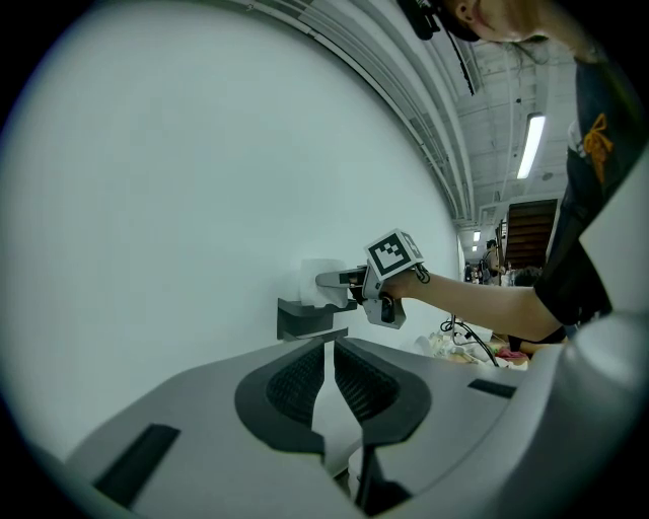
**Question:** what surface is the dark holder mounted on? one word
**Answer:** Wall

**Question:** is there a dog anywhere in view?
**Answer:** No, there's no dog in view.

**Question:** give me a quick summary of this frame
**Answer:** A person reaches toward a white object at a dark wall-mounted holder using a handheld gripper with a marker cube on it, with black gripper jaws in the foreground.

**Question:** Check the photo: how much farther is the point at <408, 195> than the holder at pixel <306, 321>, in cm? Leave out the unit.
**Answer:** 57.7

